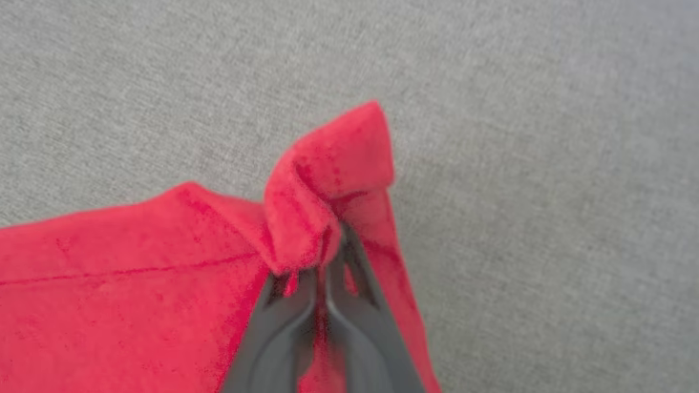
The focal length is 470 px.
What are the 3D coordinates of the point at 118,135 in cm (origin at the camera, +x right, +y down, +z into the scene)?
(-10.0, -2.7, 19.7)

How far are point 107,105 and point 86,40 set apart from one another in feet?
0.12

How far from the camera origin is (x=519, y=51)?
0.706ft

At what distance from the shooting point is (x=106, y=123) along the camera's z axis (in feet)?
0.65

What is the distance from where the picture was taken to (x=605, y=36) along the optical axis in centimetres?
22.0

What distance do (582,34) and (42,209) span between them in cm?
24.9

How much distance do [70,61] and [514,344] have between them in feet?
0.74

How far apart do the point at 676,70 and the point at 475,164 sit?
10.4cm

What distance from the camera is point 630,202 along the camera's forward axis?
0.20 metres

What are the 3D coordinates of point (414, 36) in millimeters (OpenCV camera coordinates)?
(29, -72, 215)

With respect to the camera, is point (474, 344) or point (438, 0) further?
point (438, 0)

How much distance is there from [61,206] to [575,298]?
0.21 metres

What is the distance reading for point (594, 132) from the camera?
0.671 feet

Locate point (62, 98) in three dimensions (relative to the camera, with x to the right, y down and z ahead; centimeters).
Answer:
(-12.9, -4.4, 20.1)

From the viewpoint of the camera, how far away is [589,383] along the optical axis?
0.578 ft

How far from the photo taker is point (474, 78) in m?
0.21

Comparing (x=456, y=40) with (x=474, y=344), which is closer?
(x=474, y=344)

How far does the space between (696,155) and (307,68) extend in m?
0.17

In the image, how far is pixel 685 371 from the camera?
0.18 meters

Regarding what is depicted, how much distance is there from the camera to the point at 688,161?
0.665 feet

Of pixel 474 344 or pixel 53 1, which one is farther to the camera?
pixel 53 1
